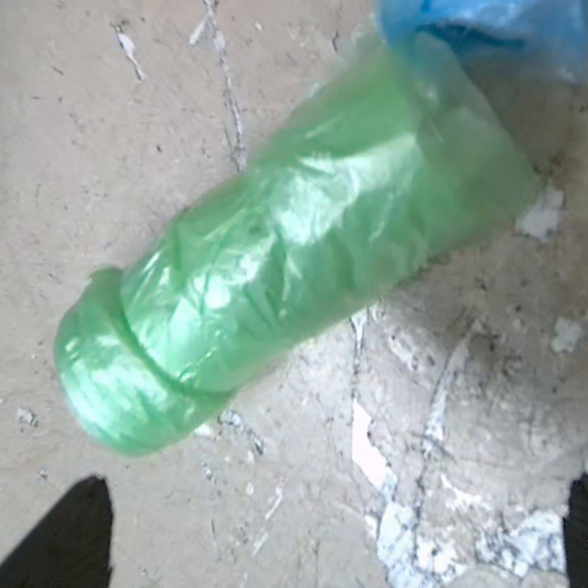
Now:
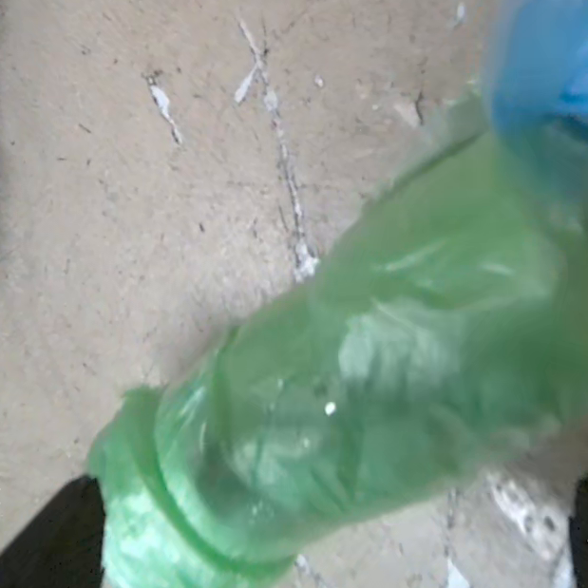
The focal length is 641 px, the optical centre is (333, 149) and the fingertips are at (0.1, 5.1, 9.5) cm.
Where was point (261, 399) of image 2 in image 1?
[210, 244]
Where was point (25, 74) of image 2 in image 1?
[5, 26]
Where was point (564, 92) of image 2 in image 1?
[426, 5]
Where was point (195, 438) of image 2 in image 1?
[154, 289]
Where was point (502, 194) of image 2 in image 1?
[385, 75]
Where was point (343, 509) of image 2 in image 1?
[270, 328]
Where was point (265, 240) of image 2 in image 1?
[212, 156]
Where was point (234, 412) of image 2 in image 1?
[187, 262]
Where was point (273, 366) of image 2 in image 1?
[218, 220]
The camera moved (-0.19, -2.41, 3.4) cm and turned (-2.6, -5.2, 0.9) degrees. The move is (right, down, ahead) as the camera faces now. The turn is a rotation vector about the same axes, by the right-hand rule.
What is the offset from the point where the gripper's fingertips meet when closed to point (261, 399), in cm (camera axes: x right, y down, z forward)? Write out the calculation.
Same point in image 1: (210, 244)
Lens distortion: small
Without the rotation = (210, 244) rotated by (2.6, 5.2, -0.9) degrees = (271, 215)
Parallax in y = 215 - 399 = -184 px
Pixels from centre = 215 - 149 = 66 px
Depth = (focal length · move down - pixels from centre · move ahead) / parallax = (641 · (-2.41) - 66 · 3.4) / (-184) = (-1544.81 - 224.4) / (-184) = -1769.21 / (-184) = 9.6 cm
Right of the camera ≈ -1.1 cm
Down from the camera ≈ 3.5 cm
Offset = (right, down, depth) - fingertips = (-1.1, 3.5, 9.6) - (0.1, 5.1, 9.5) = (-1.2, -1.6, 0.1) cm
Between the fingers? maybe
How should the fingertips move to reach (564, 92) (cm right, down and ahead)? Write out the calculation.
Same point in image 1: (426, 5)
Lens distortion: small, but non-square pixels can throw off triangulation
Depth ≈ 8.1 cm
Right of the camera = (x - centre x) · depth / focal length = (564 - 333) · 8.1 / 641 = 2.9 cm
Down from the camera = (y - centre y) · depth / focal length = (92 - 149) · 8.1 / 641 = -0.7 cm
Offset = (right, down, depth) - fingertips = (2.9, -0.7, 8.1) - (0.1, 5.1, 9.5) = (2.8, -5.8, -1.4) cm
Between the fingers? no
